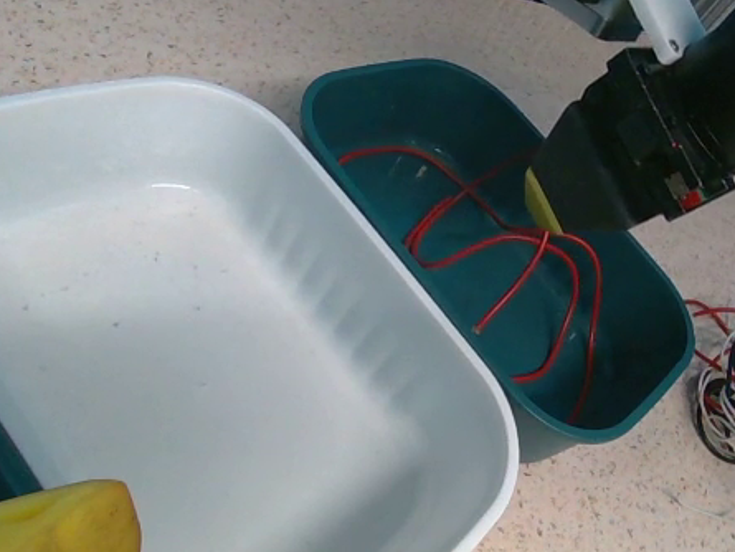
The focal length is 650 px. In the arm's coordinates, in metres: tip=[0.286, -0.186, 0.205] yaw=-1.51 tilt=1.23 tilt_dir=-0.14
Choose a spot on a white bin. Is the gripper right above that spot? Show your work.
White bin: pixel (478, 402)
Spot straight below the gripper: below the image
Error right in the image ≈ 0.084 m
Error up in the image ≈ 0.110 m
Image right, in the arm's axes = (cos(yaw), sin(yaw)) = (cos(-1.51), sin(-1.51)) = (0.061, -0.998)
Image up, in the arm's axes = (-sin(yaw), cos(yaw)) = (0.998, 0.061)
Move = error right × image right + error up × image up = 0.084 × (0.061, -0.998) + 0.110 × (0.998, 0.061) = (0.115, -0.077) m
Target = tip + move = (0.286, -0.186) + (0.115, -0.077) = (0.401, -0.263) m
Length of the move = √(0.115² + (-0.077)²) = 0.138 m
Lined up (within 0.02 m)? 0.138 ≥ 0.02, so no
